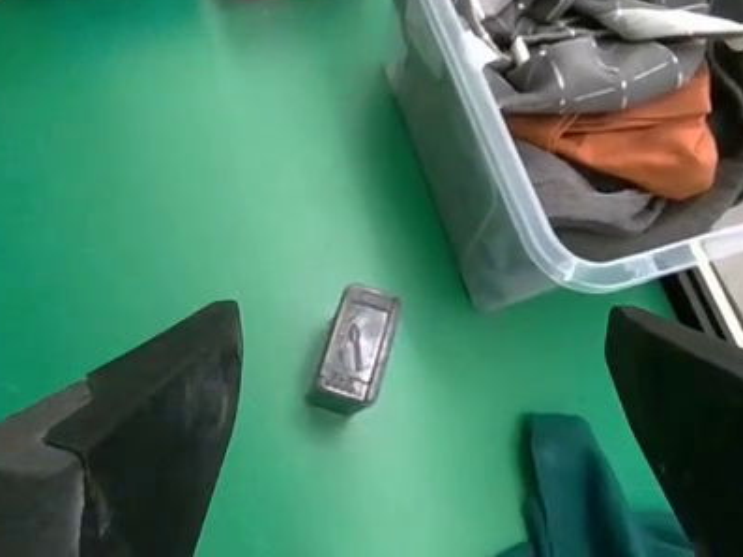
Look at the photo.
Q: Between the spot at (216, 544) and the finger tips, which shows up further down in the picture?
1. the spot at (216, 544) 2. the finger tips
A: 1
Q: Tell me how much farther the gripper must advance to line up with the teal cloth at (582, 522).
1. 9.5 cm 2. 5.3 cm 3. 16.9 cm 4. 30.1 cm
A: 3
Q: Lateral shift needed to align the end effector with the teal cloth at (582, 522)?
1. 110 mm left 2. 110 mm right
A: 2
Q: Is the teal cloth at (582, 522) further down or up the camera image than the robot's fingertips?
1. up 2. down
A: 2
